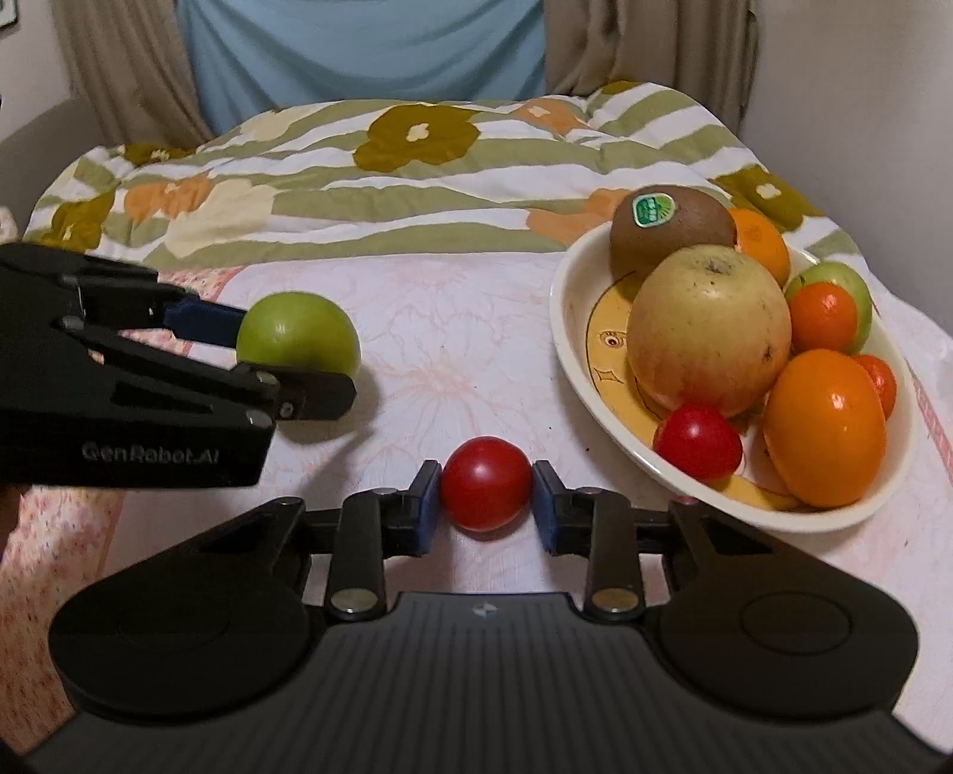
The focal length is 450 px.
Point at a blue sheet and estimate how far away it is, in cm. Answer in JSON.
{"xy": [363, 47], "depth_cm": 107.0}
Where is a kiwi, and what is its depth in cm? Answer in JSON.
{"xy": [669, 229], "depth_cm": 18.5}
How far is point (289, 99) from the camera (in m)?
1.163
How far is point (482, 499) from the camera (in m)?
0.128
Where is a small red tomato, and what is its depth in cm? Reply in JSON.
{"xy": [486, 490], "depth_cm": 12.8}
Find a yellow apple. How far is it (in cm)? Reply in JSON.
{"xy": [708, 331], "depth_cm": 14.3}
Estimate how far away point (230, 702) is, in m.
0.033
